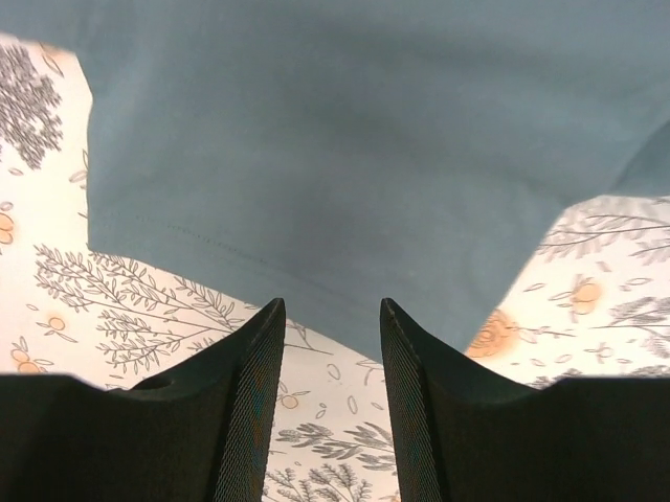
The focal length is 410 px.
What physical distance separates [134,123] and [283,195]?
0.068 meters

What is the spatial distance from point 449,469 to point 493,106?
14.0 cm

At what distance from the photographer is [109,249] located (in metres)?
0.196

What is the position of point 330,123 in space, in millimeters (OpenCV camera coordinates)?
(-2, -53, 166)

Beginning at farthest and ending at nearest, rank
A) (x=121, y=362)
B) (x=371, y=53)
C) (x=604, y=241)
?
(x=121, y=362)
(x=604, y=241)
(x=371, y=53)

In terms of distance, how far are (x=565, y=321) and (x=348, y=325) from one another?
0.104m

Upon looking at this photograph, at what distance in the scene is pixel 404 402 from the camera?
0.309ft

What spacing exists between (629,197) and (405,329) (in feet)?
0.416

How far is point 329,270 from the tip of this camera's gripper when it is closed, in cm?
4.5

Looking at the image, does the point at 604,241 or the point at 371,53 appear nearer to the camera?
the point at 371,53

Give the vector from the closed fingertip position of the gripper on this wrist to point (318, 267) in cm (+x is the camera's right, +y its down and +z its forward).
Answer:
(-0.6, -1.4, 4.3)

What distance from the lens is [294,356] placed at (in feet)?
0.702

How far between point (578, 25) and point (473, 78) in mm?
39

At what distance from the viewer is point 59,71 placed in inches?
6.49

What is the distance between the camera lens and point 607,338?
0.645 ft

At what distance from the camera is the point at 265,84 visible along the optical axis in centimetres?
16.1

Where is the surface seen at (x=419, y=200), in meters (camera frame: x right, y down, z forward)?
(0.036, -0.024, 0.176)

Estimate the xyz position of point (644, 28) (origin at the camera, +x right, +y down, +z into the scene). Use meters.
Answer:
(0.110, -0.081, 0.145)

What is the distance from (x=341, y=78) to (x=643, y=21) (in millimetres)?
108

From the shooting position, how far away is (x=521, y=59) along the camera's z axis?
0.496 feet

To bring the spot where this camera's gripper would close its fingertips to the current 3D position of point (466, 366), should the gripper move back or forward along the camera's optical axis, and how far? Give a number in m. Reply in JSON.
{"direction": "back", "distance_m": 0.063}

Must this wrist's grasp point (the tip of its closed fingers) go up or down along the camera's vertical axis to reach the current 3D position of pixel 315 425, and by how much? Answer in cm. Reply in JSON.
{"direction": "down", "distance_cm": 7.7}

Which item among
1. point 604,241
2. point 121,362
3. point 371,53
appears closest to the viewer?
point 371,53

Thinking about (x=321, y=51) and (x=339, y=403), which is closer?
(x=321, y=51)

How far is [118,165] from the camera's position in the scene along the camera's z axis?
0.586ft

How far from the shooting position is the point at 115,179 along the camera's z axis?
0.181m

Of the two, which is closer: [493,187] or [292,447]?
[493,187]
